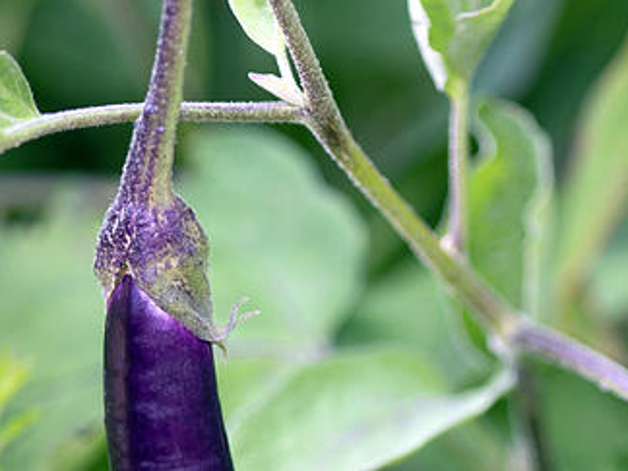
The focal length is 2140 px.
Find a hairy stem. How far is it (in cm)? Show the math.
Pixel: (138, 109)
Opposite edges: (6, 132), (301, 109)
Size in the image = sqrt((301 - 6)^2 + (132 - 109)^2) = 296 px
Physical size: about 6.5 cm
Distance from the camera = focal length * physical size / size in the image = 2140 * 6.5 / 296 = 47.0 cm
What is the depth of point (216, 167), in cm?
73.1
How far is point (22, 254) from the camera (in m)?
0.72
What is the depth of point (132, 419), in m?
0.44
